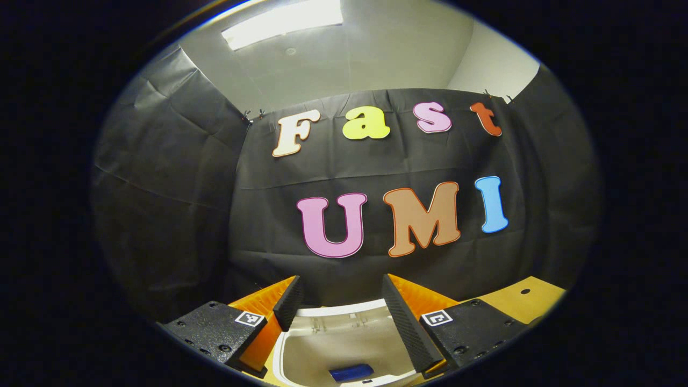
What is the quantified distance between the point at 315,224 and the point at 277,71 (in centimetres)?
184.7

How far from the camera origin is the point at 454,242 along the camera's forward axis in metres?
0.566

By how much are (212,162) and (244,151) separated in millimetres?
259

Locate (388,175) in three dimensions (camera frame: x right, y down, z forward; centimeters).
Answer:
(18.0, -8.7, 65.6)

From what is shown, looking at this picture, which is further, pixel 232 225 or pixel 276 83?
pixel 276 83

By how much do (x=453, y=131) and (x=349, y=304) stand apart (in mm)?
1008

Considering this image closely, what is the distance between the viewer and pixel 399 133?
68.7 cm

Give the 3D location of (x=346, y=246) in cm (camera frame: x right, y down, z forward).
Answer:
(1.0, 23.6, 64.7)

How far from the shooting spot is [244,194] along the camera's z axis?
0.774 m

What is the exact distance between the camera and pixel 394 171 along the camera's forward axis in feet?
2.153

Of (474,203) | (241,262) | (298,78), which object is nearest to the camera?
(474,203)

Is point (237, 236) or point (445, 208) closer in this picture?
point (445, 208)

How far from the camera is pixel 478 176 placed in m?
0.566

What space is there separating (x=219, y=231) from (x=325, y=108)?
904mm

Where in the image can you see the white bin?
(333, 338)

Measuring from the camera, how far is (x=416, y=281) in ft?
1.872

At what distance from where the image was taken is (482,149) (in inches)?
22.10

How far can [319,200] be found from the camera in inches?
27.40
